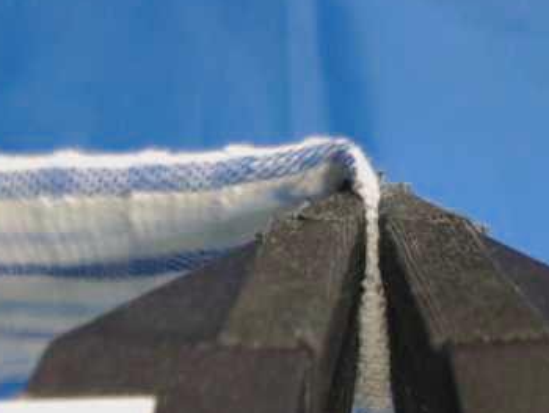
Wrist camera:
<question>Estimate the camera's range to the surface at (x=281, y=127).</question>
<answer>Roughly 347 millimetres</answer>
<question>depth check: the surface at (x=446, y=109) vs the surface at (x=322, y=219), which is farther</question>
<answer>The surface at (x=446, y=109)</answer>
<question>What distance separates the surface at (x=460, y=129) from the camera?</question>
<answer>Roughly 349 millimetres</answer>
